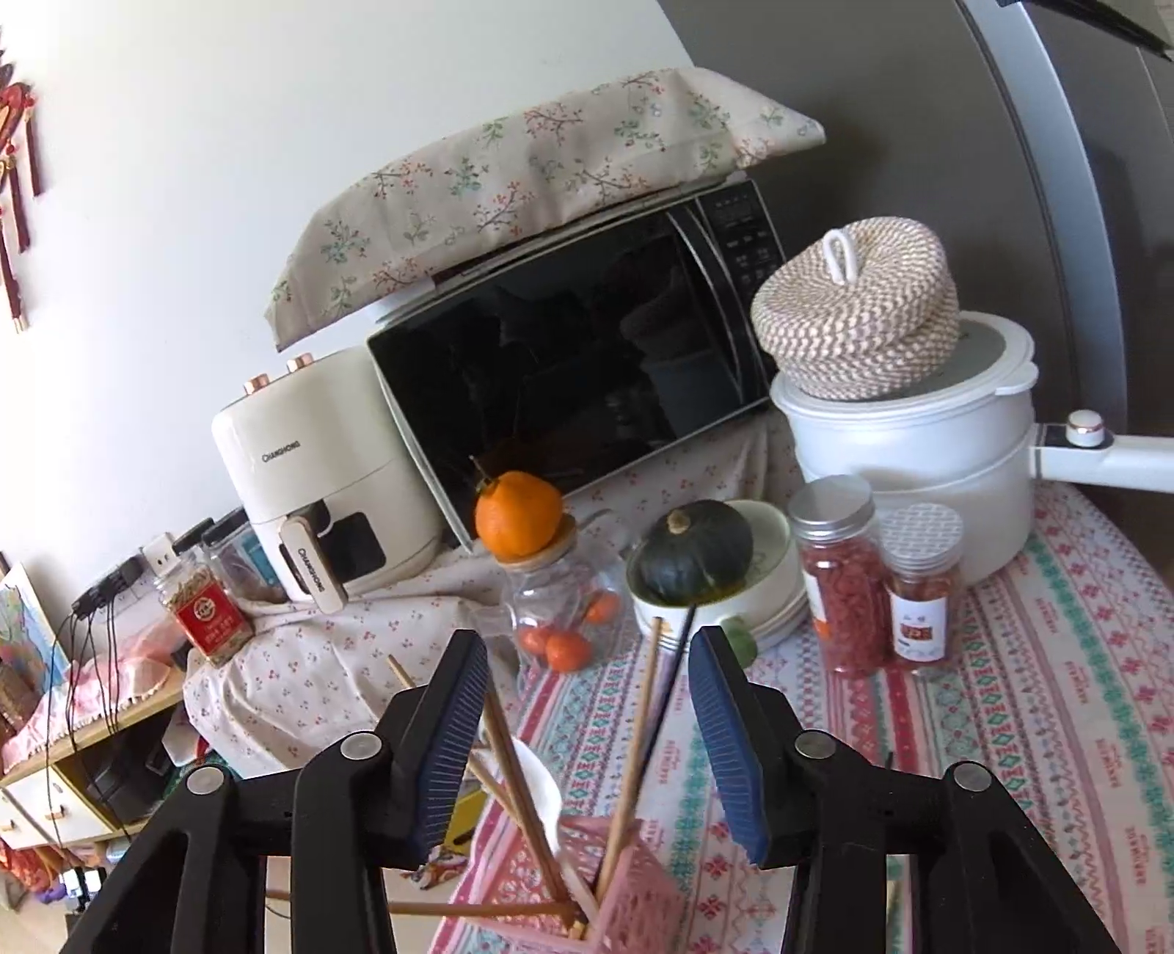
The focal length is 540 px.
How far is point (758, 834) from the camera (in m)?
0.062
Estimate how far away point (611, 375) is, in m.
0.554
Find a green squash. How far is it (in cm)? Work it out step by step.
Pixel: (695, 558)
Edge pixels: (636, 562), (752, 543)
Size in the image = √((752 − 636)² + (562 − 543)²) = 118 px
Actual size ≈ 10.1 cm
Depth = focal length × actual size / size in the image = 540 × 10.1 / 118 = 46.2 cm
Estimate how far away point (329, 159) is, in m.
0.695
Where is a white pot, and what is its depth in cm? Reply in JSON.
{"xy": [960, 442], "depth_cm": 30.5}
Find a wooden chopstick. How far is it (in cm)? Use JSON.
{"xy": [625, 809], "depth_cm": 21.4}
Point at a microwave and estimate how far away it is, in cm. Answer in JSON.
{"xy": [569, 356], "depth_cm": 53.7}
